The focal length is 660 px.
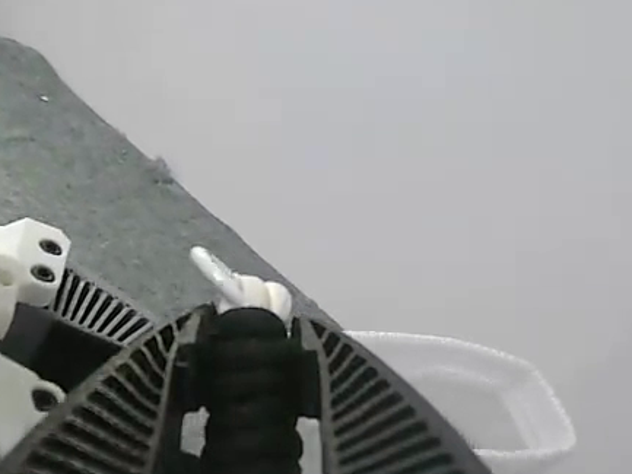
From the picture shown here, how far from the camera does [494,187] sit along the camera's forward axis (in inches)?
18.30

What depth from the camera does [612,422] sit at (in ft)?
1.500

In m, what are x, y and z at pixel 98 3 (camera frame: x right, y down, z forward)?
(-0.207, -0.222, 0.608)

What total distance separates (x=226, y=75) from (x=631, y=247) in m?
0.333

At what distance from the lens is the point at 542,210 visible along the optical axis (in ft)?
1.483

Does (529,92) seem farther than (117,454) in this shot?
Yes

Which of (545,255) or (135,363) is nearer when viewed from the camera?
(135,363)

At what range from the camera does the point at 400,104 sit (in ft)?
1.605

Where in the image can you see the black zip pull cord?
[245,397]

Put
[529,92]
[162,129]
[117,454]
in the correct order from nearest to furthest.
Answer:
[117,454]
[529,92]
[162,129]

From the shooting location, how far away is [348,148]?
0.516 m

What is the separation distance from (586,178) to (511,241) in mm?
64

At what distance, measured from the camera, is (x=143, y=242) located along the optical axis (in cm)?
52.5

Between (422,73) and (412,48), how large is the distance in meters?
0.020

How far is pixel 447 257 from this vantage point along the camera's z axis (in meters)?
0.492

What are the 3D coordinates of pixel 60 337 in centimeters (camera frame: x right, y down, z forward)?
(-6.1, 2.4, 15.8)

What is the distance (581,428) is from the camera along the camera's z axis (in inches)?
18.43

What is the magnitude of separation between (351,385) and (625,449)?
0.417 m
